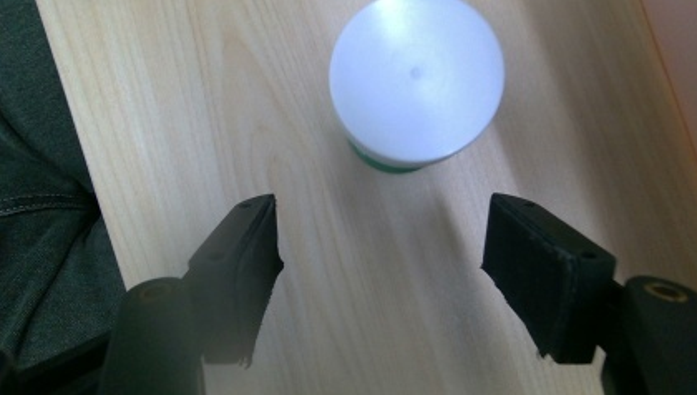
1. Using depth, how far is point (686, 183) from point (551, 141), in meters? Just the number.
0.049
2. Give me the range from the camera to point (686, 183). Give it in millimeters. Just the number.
129
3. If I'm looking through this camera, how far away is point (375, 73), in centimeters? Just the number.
8.2
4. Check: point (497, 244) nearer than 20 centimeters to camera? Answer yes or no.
Yes.
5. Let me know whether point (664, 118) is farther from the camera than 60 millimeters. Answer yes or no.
Yes.
